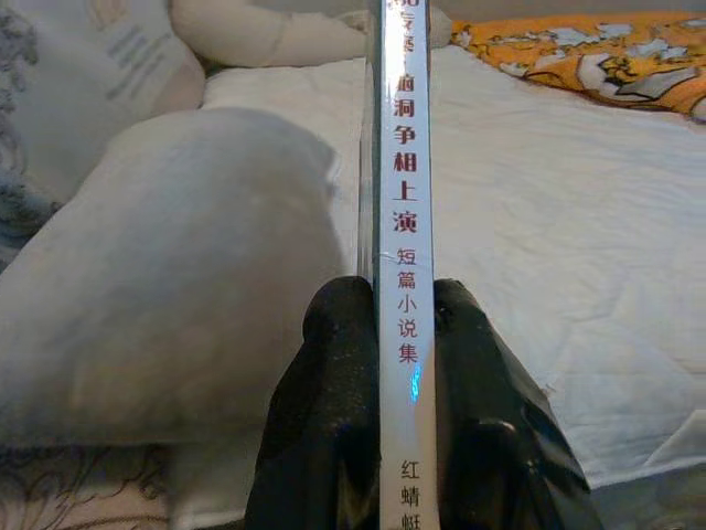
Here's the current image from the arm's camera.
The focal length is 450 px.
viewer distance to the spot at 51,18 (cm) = 50.5
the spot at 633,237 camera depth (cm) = 51.7
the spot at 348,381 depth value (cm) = 6.3
